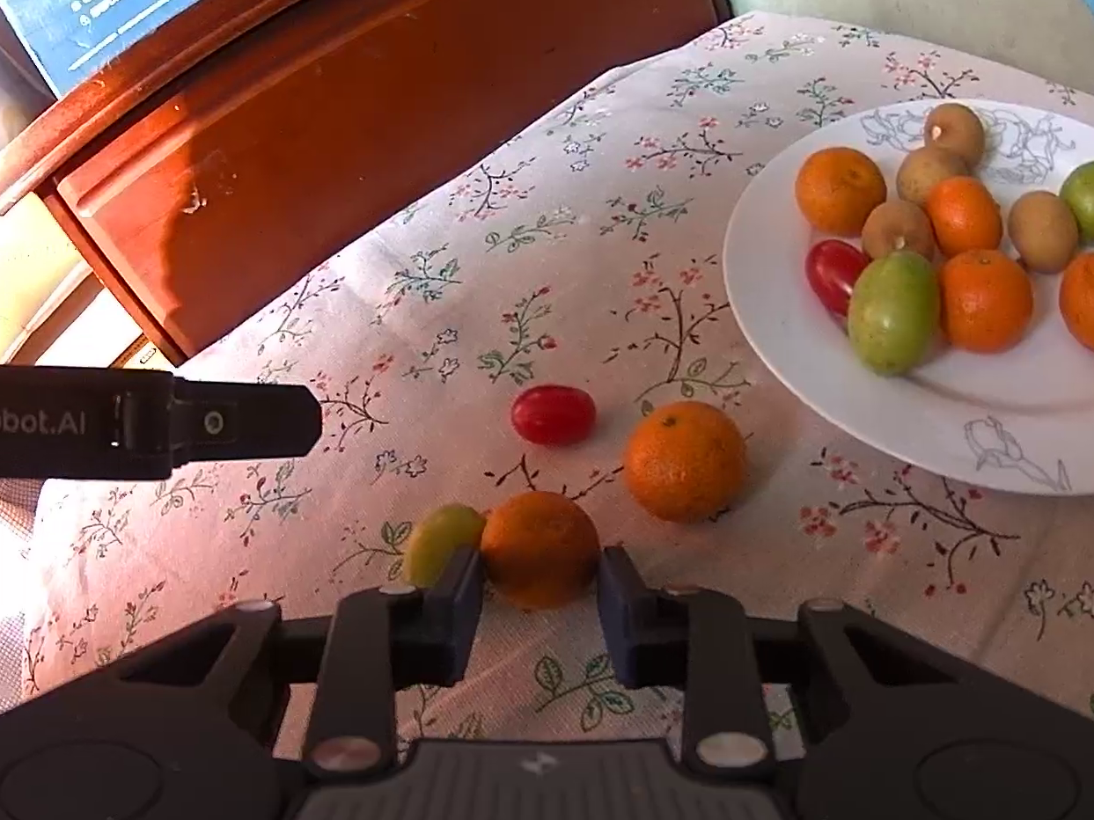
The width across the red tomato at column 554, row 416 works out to 0.7 in.
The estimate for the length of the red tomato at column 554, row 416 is 1.1 in.
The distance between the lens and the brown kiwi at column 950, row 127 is 7.9 in.
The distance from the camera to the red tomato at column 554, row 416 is 8.1 in.
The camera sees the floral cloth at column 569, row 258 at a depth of 11.0 in.
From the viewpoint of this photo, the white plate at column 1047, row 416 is 5.5 in away.
